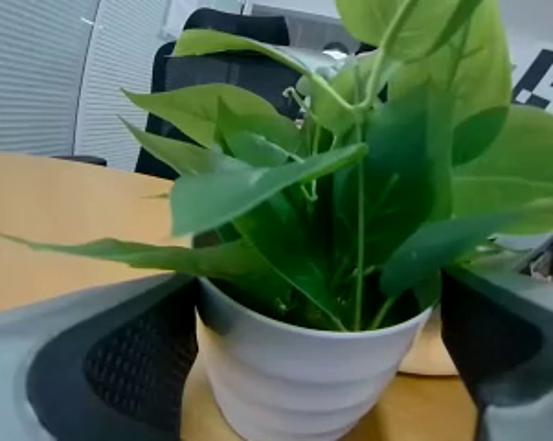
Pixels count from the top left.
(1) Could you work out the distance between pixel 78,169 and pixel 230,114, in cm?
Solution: 51.0
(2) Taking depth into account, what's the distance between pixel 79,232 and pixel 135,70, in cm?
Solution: 135.1
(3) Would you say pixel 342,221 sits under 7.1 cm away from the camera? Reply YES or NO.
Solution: NO
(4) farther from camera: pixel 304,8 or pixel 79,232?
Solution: pixel 304,8
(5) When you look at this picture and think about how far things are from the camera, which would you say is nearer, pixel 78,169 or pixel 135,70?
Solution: pixel 78,169
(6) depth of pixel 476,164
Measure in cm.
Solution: 8.0
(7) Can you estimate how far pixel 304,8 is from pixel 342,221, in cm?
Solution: 352.6
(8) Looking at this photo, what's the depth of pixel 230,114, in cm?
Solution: 11.8
